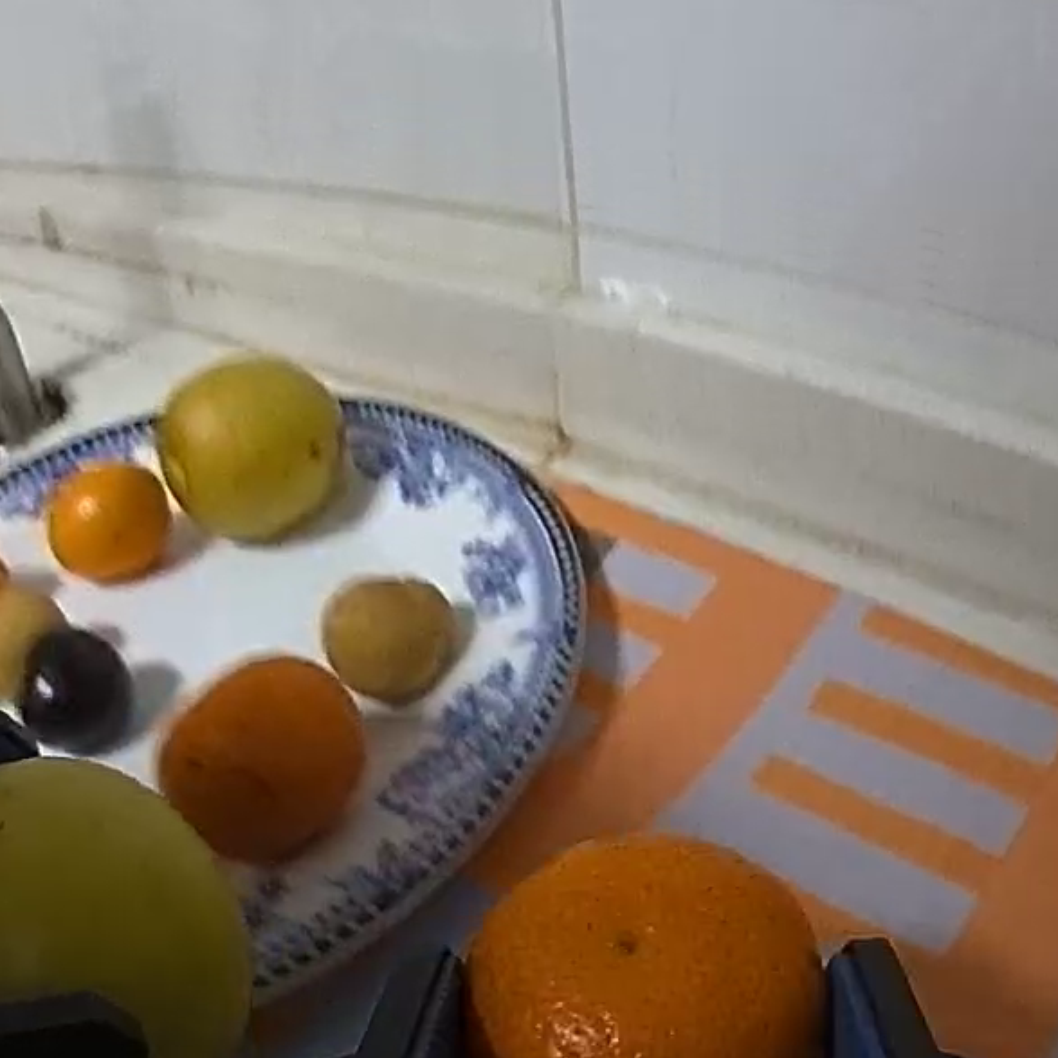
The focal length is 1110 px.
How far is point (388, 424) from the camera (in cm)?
30.2
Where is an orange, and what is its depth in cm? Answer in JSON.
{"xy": [646, 1010], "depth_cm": 10.2}
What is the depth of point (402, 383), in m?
0.342
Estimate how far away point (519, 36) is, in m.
0.253
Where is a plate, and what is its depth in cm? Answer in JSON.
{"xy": [519, 550], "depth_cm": 25.7}
